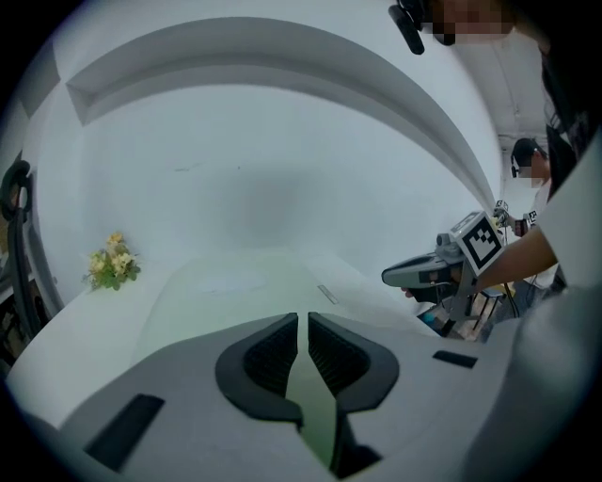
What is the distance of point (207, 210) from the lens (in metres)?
0.37

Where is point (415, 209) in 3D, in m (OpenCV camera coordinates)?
(0.581, -0.164, 0.601)

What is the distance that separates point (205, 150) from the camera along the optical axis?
1.048ft

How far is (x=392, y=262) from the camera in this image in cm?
64.5

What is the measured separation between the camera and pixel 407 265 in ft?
0.74

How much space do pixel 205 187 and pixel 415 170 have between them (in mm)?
873

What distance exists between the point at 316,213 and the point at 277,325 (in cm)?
41.5

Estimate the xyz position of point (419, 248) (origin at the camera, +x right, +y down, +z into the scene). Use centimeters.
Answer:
(70.3, 3.8, 69.8)

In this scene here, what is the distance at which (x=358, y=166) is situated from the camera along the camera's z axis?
459 millimetres

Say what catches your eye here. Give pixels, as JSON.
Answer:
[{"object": "folder", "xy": [235, 288]}]

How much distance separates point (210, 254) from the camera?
0.41m

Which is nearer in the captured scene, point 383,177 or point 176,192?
point 176,192

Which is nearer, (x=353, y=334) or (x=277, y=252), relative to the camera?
(x=353, y=334)

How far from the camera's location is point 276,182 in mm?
404

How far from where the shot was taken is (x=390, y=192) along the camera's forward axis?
1.734 feet

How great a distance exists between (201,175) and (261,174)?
177 millimetres

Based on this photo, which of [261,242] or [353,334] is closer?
[353,334]

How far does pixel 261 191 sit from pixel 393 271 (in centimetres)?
38.9
